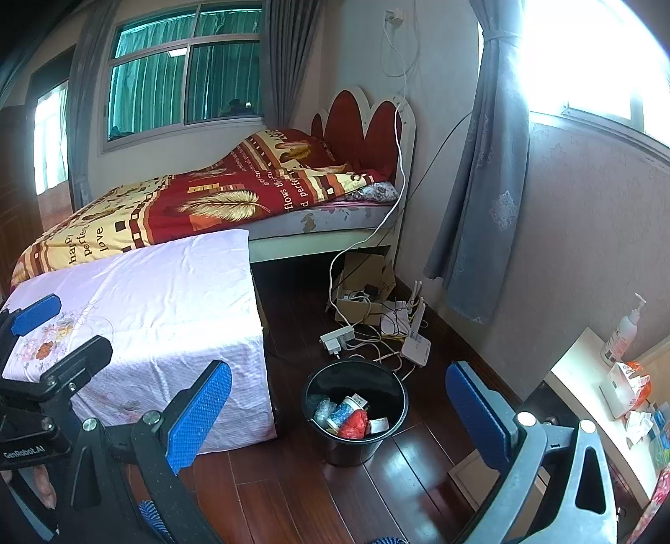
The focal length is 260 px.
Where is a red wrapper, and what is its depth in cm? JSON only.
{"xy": [354, 422], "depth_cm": 53.8}
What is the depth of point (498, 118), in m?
0.470
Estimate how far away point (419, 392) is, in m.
0.834
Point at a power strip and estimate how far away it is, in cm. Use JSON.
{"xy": [337, 336], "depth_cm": 97.7}
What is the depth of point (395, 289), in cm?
133.2
